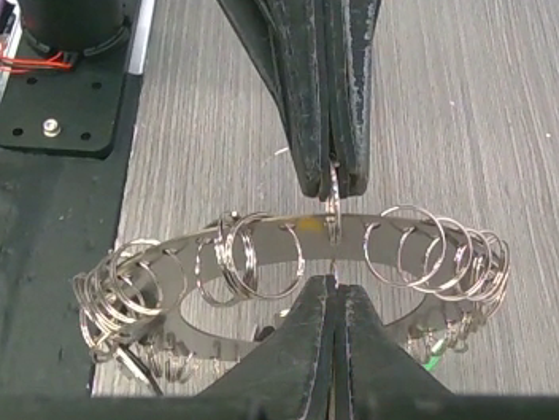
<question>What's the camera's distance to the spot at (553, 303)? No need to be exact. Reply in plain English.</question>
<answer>0.37 m or so.</answer>
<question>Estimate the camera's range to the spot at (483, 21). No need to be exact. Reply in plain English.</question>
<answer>Maybe 0.48 m.</answer>
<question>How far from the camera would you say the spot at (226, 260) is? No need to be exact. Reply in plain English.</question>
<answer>Close to 0.17 m.</answer>
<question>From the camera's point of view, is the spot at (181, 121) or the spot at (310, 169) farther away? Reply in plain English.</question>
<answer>the spot at (181, 121)</answer>
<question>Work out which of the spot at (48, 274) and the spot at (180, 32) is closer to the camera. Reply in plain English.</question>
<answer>The spot at (48, 274), by the look of it.</answer>
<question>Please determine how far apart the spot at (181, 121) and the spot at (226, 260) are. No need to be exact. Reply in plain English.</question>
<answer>Roughly 0.26 m.</answer>
